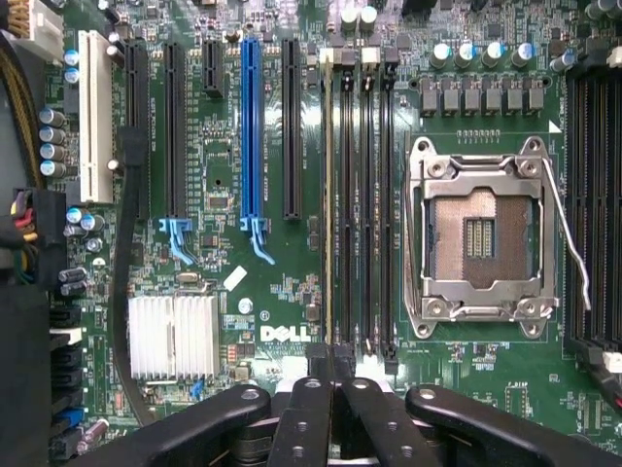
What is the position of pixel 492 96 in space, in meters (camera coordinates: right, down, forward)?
(0.091, -0.070, 0.189)

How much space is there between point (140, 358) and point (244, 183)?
106mm

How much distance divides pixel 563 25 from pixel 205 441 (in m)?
0.24

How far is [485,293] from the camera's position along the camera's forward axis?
19.2 centimetres

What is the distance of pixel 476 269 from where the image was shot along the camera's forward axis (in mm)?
194

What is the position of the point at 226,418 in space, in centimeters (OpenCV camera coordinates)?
(-2.0, 4.2, 9.0)

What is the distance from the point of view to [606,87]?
18.8 cm

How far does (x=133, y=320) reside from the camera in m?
0.20

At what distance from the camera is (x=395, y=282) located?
198 millimetres

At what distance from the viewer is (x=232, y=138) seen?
202 mm

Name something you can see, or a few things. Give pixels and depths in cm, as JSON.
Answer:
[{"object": "open CPU socket", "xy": [483, 238], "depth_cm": 19.4}, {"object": "ram", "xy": [328, 195], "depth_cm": 19.6}]

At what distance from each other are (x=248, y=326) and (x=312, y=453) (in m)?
0.13

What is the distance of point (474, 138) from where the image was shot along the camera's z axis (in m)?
0.20

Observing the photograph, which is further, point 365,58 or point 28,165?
point 28,165

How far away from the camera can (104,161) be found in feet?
0.65

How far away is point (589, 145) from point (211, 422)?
21.4 cm

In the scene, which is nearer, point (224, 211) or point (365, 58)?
point (365, 58)
